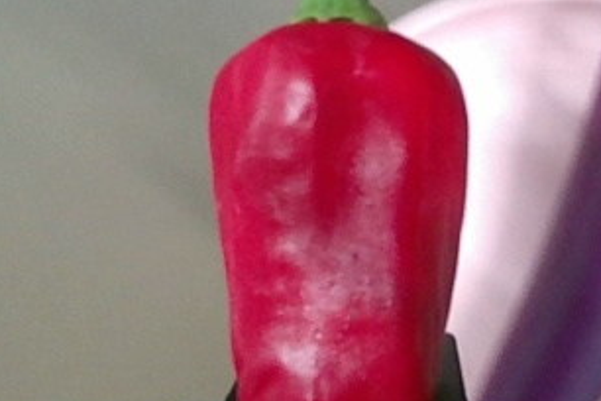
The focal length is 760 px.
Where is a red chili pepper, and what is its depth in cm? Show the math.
Location: (338, 118)
Endpoints: (217, 198), (462, 198)
Span in pixels = 462 - 217 = 245 px
Actual span ≈ 3.6 cm
Depth = focal length × actual span / span in pixels = 760 × 3.6 / 245 = 11.2 cm
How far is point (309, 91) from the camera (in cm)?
10.3
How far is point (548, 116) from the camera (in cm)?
26.7
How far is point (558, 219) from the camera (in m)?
0.239
